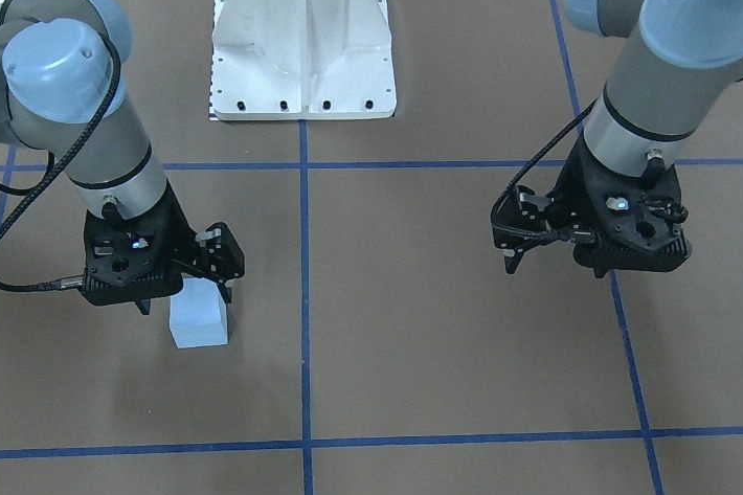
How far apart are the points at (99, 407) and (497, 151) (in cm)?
63.7
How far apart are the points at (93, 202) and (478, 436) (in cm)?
49.1
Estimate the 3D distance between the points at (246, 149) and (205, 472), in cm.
46.2
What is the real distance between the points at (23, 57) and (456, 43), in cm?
77.4
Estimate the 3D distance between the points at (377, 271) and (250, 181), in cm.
21.8
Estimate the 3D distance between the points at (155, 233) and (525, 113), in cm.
64.1
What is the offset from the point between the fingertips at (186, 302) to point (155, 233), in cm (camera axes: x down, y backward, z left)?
-5.2, 14.3, -0.6
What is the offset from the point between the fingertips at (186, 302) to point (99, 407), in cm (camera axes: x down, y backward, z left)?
11.9, -5.1, 11.3
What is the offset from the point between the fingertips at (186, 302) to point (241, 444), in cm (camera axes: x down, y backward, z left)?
16.0, -3.7, -5.4
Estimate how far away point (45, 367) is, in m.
0.857
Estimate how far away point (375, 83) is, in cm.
105.2
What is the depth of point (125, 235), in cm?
62.0
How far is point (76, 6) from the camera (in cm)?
65.4
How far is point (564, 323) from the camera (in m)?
0.919
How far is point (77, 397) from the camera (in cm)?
84.5
